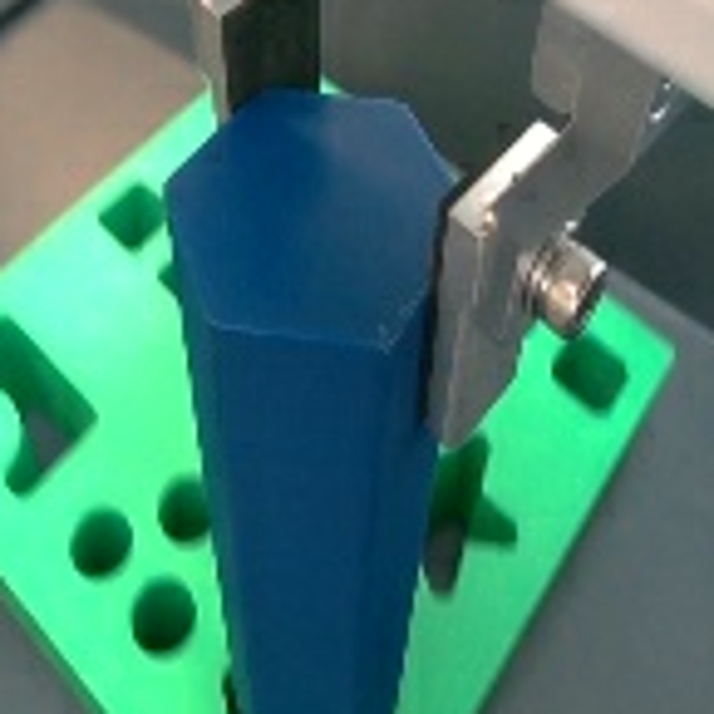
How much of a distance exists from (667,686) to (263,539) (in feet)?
0.740

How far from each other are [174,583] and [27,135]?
0.261 meters

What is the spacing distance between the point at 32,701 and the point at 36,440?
0.089 metres

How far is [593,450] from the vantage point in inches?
11.71

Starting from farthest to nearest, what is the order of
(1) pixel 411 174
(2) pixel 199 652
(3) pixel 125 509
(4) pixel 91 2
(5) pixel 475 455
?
(4) pixel 91 2 → (5) pixel 475 455 → (3) pixel 125 509 → (2) pixel 199 652 → (1) pixel 411 174

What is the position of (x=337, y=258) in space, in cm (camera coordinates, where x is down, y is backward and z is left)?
(-1.2, -12.8, 0.3)

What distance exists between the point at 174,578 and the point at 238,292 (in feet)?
0.514

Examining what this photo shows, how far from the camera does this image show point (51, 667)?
0.291 meters

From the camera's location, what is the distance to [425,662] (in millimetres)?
252

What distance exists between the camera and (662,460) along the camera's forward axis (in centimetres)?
36.0

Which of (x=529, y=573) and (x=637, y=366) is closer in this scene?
(x=529, y=573)

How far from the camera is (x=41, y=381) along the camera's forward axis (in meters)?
0.320

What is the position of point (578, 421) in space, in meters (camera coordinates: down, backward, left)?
(0.019, -0.304, -0.087)

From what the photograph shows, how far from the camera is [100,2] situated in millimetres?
497

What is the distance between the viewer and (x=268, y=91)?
0.515ft

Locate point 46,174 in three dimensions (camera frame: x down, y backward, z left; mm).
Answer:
(-75, -419, 170)

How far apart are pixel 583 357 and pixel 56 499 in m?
0.217

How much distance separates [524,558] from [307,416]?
0.547 ft

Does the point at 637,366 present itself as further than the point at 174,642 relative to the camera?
Yes

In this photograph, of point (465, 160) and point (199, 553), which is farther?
point (465, 160)

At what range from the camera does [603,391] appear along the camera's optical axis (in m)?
0.333

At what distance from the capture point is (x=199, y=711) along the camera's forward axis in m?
0.237

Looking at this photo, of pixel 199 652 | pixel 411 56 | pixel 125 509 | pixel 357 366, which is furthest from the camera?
pixel 411 56
